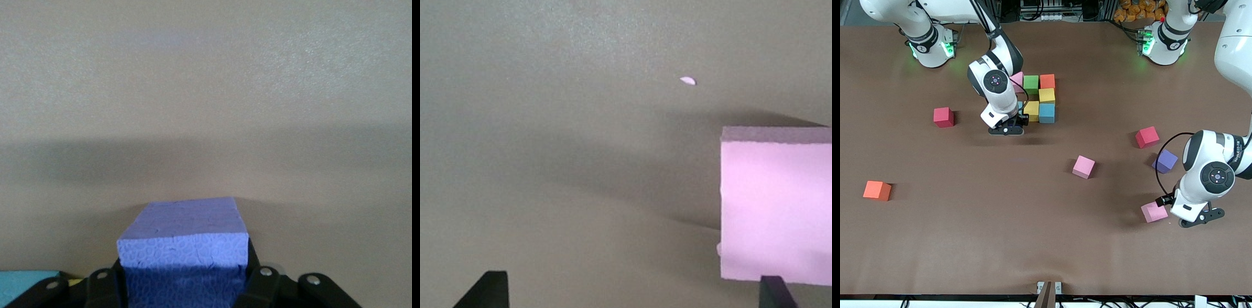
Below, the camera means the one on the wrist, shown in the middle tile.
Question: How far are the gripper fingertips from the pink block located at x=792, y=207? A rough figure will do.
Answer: 0.07 meters.

